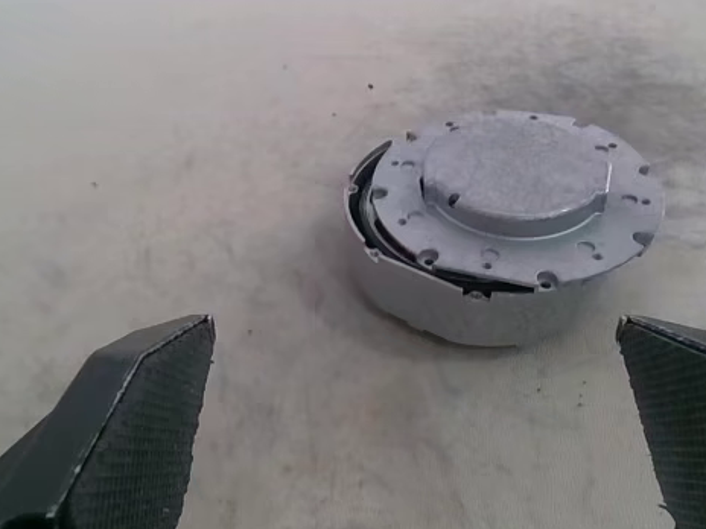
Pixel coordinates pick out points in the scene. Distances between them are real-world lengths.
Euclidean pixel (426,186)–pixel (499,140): 38 millimeters
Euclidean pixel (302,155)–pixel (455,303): 129 millimeters
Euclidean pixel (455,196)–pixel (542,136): 49 millimeters
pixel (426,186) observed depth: 197 millimeters
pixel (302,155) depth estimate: 280 millimeters
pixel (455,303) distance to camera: 180 millimeters
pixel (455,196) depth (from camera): 192 millimeters
